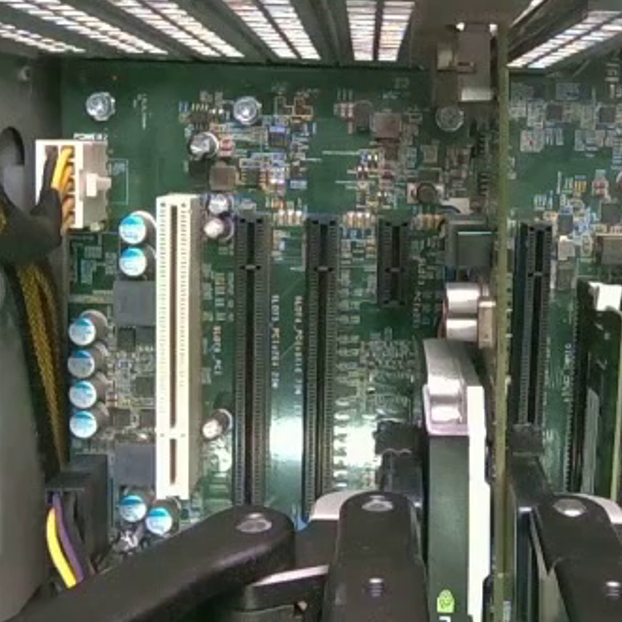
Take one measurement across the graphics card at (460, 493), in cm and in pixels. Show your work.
Physical size ≈ 1.2 cm
Endpoints: (425, 493), (489, 493)
Size in pixels = 489 - 425 = 64 px
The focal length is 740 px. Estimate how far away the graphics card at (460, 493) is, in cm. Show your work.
Depth = focal length · physical size / size in pixels = 740 · 1.2 / 64 = 13.9 cm
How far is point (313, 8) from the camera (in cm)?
13.0
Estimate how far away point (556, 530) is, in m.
0.099
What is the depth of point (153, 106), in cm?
21.4
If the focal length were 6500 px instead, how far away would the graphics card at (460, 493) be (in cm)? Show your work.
Depth = focal length · physical size / size in pixels = 6500 · 1.2 / 64 = 121.9 cm
